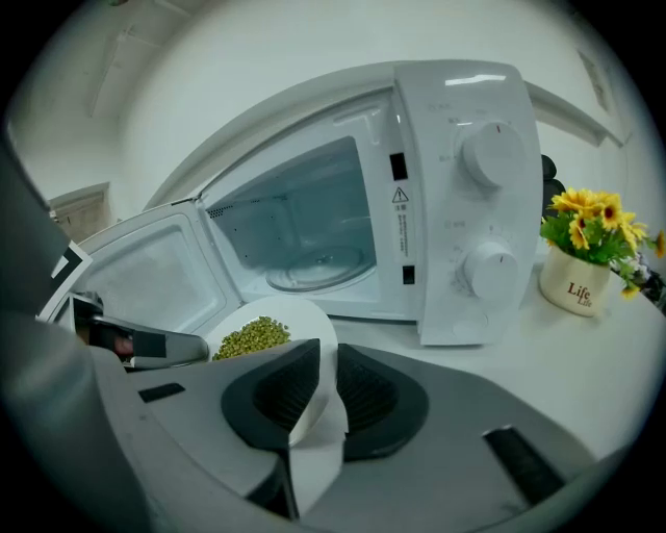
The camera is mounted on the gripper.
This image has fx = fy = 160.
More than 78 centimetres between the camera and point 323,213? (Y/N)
N
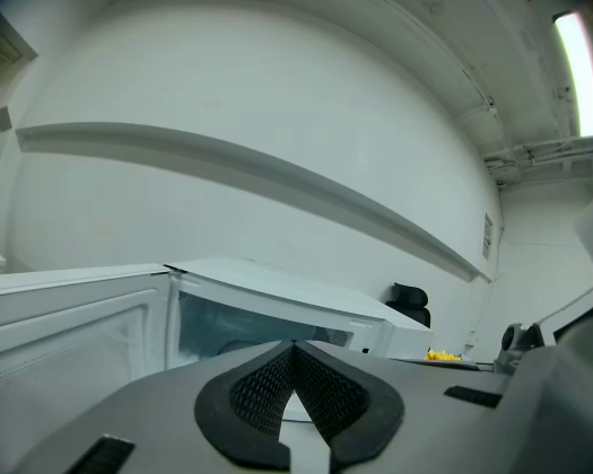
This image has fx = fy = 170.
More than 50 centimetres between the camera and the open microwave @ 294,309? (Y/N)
N
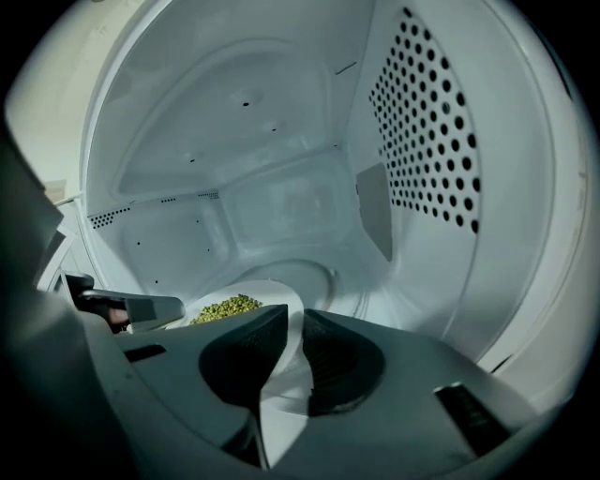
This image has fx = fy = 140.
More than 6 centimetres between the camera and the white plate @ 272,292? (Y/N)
Y
